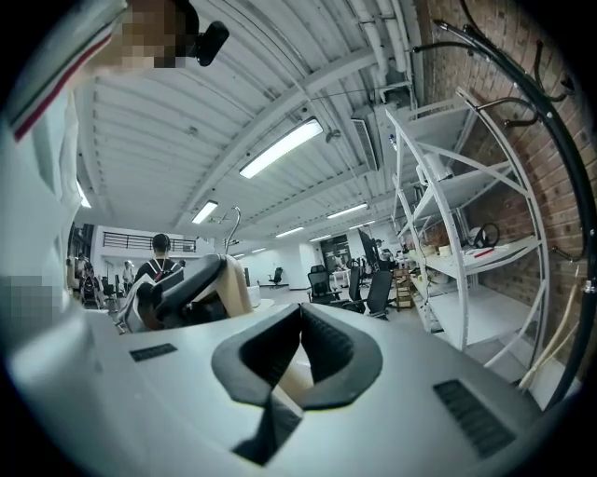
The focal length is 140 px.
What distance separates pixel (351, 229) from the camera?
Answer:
4.3 meters
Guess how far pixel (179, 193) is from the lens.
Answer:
2.4 meters
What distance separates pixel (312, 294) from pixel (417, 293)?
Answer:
2.3 meters
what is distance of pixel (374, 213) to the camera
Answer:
4.0 meters
